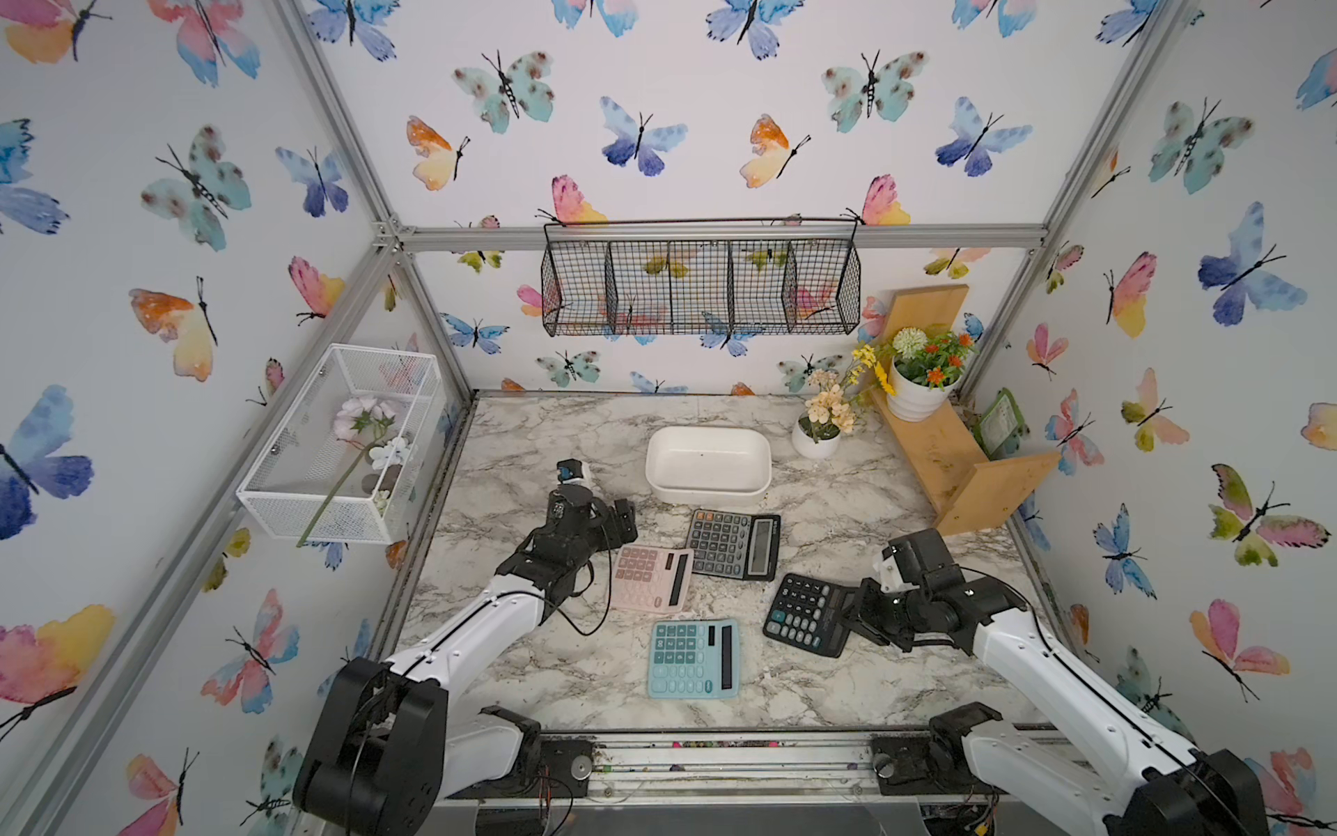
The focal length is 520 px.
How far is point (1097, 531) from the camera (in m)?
0.870
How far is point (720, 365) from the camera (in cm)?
117.7
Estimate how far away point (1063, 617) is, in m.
0.945
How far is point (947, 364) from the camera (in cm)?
98.1
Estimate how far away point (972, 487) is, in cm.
86.1
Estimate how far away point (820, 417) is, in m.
0.979
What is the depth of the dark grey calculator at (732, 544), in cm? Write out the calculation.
Actual span ≈ 17.0 cm
Opposite edges: (685, 541), (778, 547)
Span in pixels = √((778 − 685)² + (547 − 541)²) = 93 px
Depth = focal length × actual span ÷ span in pixels = 520 × 17.0 ÷ 93 = 95.1 cm
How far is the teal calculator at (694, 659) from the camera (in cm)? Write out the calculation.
Actual span ≈ 14.3 cm
Opposite edges: (649, 659), (738, 659)
Span in pixels = 738 − 649 = 89 px
Depth = focal length × actual span ÷ span in pixels = 520 × 14.3 ÷ 89 = 83.6 cm
